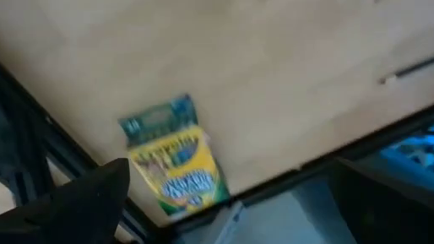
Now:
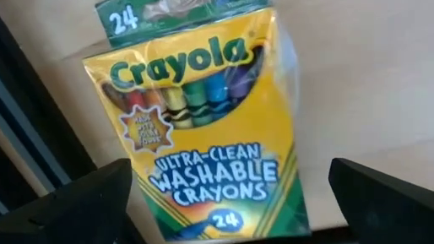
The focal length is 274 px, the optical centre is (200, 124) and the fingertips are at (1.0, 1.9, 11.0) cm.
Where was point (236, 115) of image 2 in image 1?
[192, 160]
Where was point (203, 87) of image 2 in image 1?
[178, 154]
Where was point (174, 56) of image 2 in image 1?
[164, 146]
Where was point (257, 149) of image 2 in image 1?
[202, 170]
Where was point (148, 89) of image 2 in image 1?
[155, 158]
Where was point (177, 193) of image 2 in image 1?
[172, 194]
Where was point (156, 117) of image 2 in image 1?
[160, 167]
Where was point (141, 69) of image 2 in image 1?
[151, 152]
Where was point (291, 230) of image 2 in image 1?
[222, 198]
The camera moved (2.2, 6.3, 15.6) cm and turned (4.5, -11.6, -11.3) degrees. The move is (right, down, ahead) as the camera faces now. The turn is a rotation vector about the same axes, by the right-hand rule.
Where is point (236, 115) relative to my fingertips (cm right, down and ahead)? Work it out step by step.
Match in image 1: (192, 160)
Lens distortion: small
With the camera's turn undone = (192, 160) rotated by (-4.5, 11.6, 11.3) degrees = (239, 186)
Shift in y = 186 - 115 = 71 px
Pixels from centre = 186 - 124 = 62 px
Depth = (focal length * move down - pixels from centre * move ahead) / shift = (274 * 6.3 - 62 * 15.6) / 71 = (1726.2 - 967.2) / 71 = 759 / 71 = 10.7 cm
Right of the camera = (x - centre x) * depth / focal length = (236 - 200) * 10.7 / 274 = 1.4 cm
Down from the camera = (y - centre y) * depth / focal length = (115 - 124) * 10.7 / 274 = -0.4 cm
From the fingertips = (right, down, depth) - fingertips = (1.4, -0.4, 10.7) - (1.0, 1.9, 11.0) = (0.4, -2.3, -0.3) cm
Between the fingers? no
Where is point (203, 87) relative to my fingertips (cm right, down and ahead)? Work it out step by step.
Match in image 1: (178, 154)
Lens distortion: small
With the camera's turn undone = (178, 154) rotated by (-4.5, 11.6, 11.3) degrees = (226, 177)
Shift in y = 177 - 87 = 90 px
Pixels from centre = 177 - 124 = 53 px
Depth = (focal length * move down - pixels from centre * move ahead) / shift = (274 * 6.3 - 53 * 15.6) / 90 = (1726.2 - 826.8) / 90 = 899.4 / 90 = 10.0 cm
Right of the camera = (x - centre x) * depth / focal length = (203 - 200) * 10.0 / 274 = 0.1 cm
Down from the camera = (y - centre y) * depth / focal length = (87 - 124) * 10.0 / 274 = -1.4 cm
From the fingertips = (right, down, depth) - fingertips = (0.1, -1.4, 10.0) - (1.0, 1.9, 11.0) = (-0.9, -3.3, -1.0) cm
Between the fingers? no
